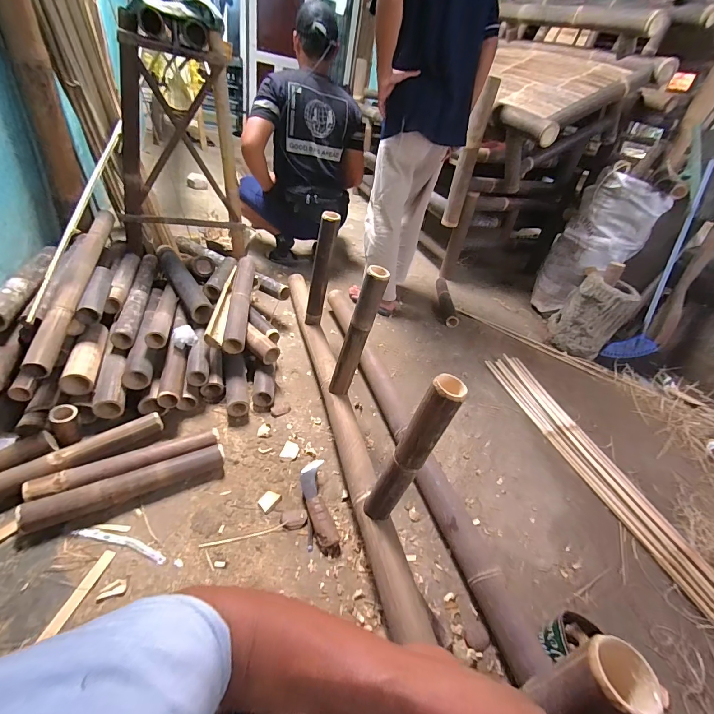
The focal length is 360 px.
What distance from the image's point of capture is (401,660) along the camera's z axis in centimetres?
28.4

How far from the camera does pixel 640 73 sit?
133.5 centimetres

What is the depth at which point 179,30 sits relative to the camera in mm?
1038

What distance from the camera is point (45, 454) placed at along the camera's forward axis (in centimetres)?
81.5

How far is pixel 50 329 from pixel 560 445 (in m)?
1.507

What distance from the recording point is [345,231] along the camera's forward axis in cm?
252.7

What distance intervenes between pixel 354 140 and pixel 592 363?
4.796 ft

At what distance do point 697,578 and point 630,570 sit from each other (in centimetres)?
17.9

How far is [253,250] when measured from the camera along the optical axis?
6.078 feet

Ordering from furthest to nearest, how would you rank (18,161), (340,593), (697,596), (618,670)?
(18,161) > (697,596) > (340,593) > (618,670)

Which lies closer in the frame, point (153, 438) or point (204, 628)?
point (204, 628)

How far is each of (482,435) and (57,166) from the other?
166.1 cm

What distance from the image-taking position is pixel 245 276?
1.313 m

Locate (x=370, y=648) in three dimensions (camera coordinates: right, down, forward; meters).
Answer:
(0.011, 0.234, 0.287)

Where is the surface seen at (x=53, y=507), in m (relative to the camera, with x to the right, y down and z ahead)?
(-0.626, 0.309, 0.737)

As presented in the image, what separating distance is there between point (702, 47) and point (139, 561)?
2.859 m

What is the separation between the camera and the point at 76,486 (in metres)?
0.773

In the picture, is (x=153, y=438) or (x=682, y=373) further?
(x=682, y=373)

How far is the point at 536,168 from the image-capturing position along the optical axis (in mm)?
1969

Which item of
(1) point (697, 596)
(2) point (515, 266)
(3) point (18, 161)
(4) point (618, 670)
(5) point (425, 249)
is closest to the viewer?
(4) point (618, 670)

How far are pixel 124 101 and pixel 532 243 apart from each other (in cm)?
216.7

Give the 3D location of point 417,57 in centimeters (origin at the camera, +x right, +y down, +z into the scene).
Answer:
(19.8, -98.1, 117.4)

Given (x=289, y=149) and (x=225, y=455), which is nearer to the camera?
(x=225, y=455)
